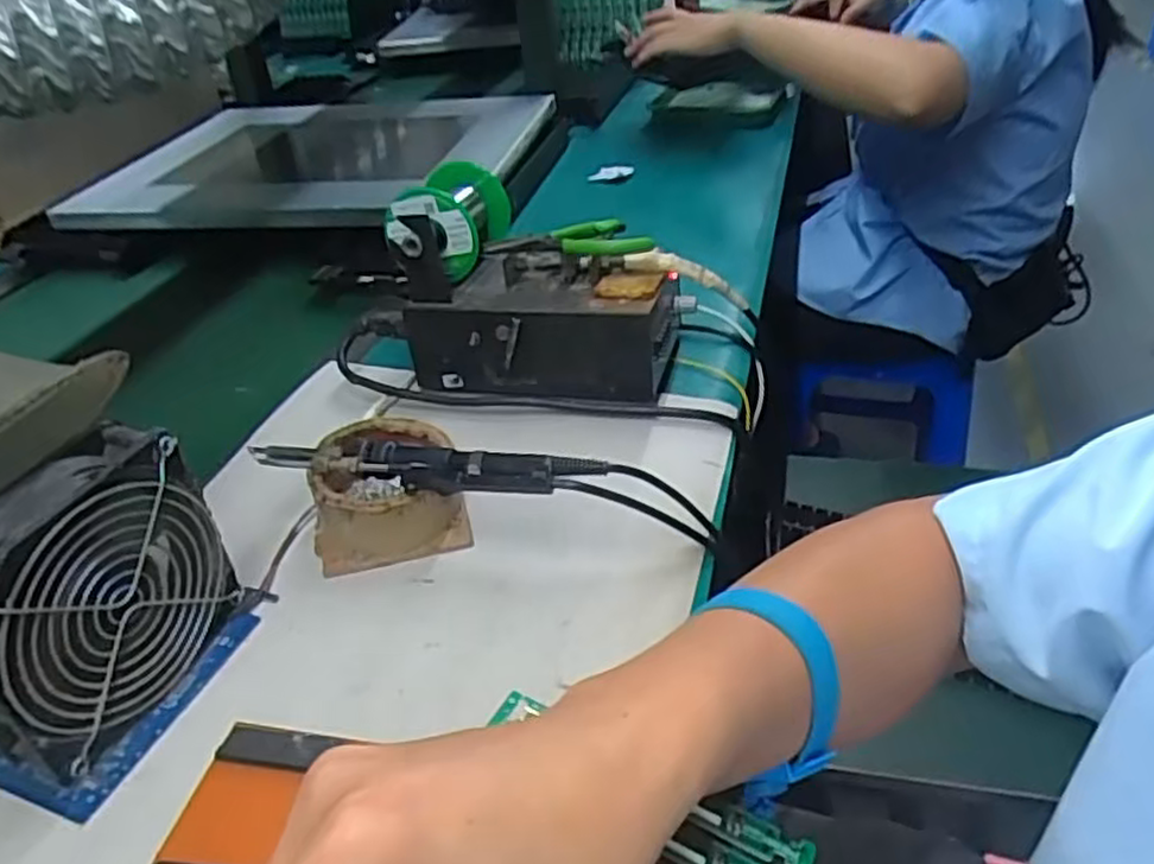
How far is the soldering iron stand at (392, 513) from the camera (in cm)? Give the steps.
Edge pixels: (314, 540), (467, 506)
Actual span across the view: about 9.4 cm
Span in pixels = sqrt((467 - 314)^2 + (540 - 506)^2) = 157 px
Focal length: about 830 px
Distance from the camera = focal length * actual span / span in pixels = 830 * 9.4 / 157 = 49.7 cm
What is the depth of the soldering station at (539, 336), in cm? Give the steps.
Edge pixels: (402, 317), (676, 335)
Actual span across the view: about 20.0 cm
Span in pixels = sqrt((676 - 402)^2 + (335 - 317)^2) = 275 px
Distance from the camera = focal length * actual span / span in pixels = 830 * 20.0 / 275 = 60.4 cm
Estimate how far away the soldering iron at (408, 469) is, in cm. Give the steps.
Edge pixels: (249, 448), (567, 478)
Actual span across the view: about 17.7 cm
Span in pixels = sqrt((567 - 249)^2 + (478 - 448)^2) = 319 px
Distance from the camera = focal length * actual span / span in pixels = 830 * 17.7 / 319 = 46.1 cm
